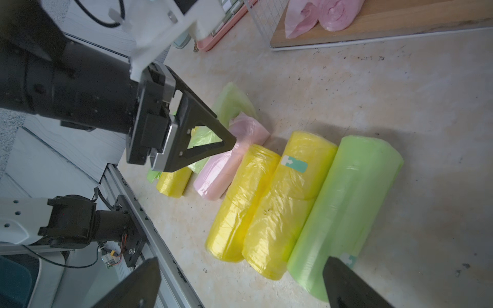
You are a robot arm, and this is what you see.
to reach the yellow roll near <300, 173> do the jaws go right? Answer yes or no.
Yes.

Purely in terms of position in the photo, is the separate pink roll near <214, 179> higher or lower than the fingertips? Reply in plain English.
In the photo, the separate pink roll near <214, 179> appears higher than the fingertips.

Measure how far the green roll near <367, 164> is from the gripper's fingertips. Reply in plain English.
Around 0.115 m to the green roll near <367, 164>.

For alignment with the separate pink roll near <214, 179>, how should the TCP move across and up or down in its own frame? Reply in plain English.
Shift 0.041 m to the left and 0.037 m down.

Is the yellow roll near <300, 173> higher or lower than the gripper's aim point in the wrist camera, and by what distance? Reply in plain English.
It's 0.007 m up.

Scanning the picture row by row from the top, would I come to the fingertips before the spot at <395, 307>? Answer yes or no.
Yes.

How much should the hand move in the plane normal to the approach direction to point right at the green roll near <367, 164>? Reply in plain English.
To center the green roll near <367, 164> on the tool axis, the gripper moves 0.095 m to the right and 0.027 m up.

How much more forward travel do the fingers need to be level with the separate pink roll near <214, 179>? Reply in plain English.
0.142 m or so.

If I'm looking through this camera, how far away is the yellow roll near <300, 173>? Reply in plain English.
Roughly 0.162 m.

